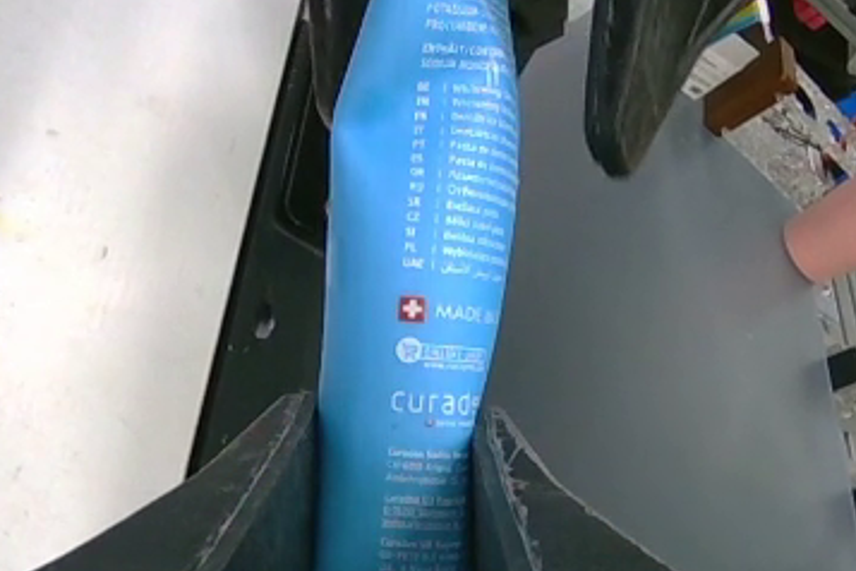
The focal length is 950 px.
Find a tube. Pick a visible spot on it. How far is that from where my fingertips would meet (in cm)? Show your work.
Where the fingertips would meet: pixel (392, 424), depth: about 14.9 cm
Tube: pixel (425, 113), depth: about 13.3 cm
Forward = object depth - fingertip depth = 13.3 - 14.9 = -1.6 cm
Right of the fingertips: about 0.5 cm
Down from the fingertips: about -4.6 cm
Straight-line distance = sqrt(forward^2 + right^2 + down^2) = sqrt((-1.6)^2 + 0.5^2 + (-4.6)^2) = 4.9 cm
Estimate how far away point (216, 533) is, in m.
0.091
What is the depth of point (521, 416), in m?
0.508
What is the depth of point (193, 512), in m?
0.097
